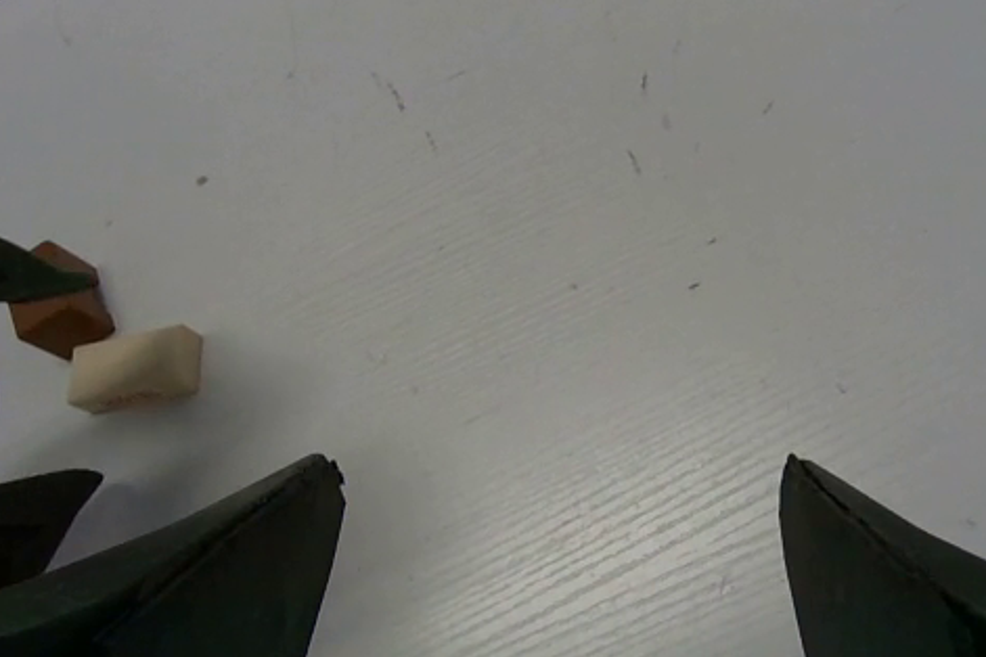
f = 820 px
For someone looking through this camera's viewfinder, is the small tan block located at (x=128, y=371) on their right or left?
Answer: left
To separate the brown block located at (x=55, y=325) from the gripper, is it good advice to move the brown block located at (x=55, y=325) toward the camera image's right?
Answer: no
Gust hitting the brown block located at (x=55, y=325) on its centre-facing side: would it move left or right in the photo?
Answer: left
